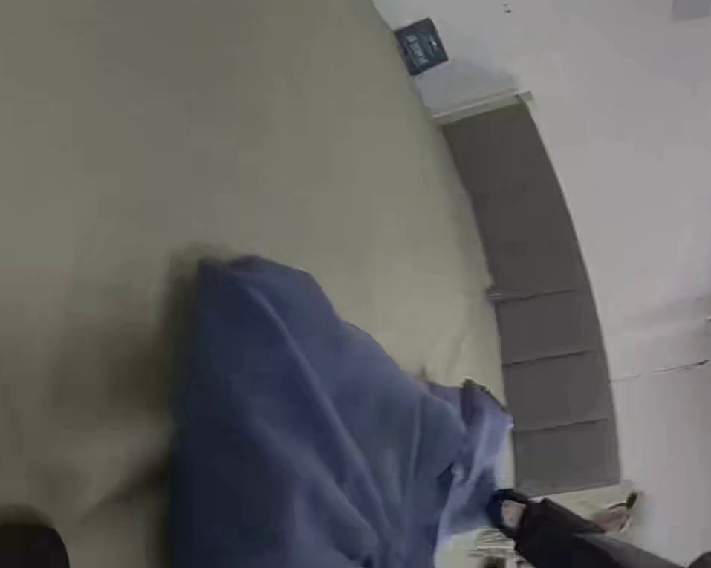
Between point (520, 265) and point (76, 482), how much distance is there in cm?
108.0

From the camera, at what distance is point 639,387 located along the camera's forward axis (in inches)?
102.89

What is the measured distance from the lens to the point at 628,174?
1.75 meters

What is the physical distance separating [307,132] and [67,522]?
0.841 feet

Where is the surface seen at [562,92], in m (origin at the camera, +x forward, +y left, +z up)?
(1.293, -0.730, 0.684)

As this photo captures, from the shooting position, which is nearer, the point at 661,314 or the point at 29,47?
the point at 29,47

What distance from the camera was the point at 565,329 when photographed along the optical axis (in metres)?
0.95

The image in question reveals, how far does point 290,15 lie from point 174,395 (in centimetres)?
31.8

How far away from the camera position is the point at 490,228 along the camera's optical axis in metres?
1.10

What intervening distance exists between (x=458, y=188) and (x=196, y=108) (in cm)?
100.9

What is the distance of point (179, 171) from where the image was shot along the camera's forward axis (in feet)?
0.47

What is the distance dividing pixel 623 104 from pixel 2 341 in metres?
1.82

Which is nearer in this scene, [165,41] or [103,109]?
[103,109]

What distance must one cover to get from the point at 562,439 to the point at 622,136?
1.33m

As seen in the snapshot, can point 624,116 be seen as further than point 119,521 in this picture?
Yes

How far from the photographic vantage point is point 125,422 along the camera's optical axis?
0.330 ft

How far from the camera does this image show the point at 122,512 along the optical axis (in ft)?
0.30

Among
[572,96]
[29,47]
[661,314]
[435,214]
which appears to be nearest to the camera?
[29,47]

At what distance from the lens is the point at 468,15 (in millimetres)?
1018

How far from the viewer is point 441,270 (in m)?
0.62

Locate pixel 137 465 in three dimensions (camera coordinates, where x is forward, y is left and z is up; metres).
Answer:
(0.100, 0.061, -0.050)

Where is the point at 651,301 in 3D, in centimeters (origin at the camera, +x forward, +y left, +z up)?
(220.1, -182.1, -5.1)

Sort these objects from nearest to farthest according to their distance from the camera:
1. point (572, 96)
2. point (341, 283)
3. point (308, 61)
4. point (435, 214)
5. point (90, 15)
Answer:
point (90, 15) → point (341, 283) → point (308, 61) → point (435, 214) → point (572, 96)
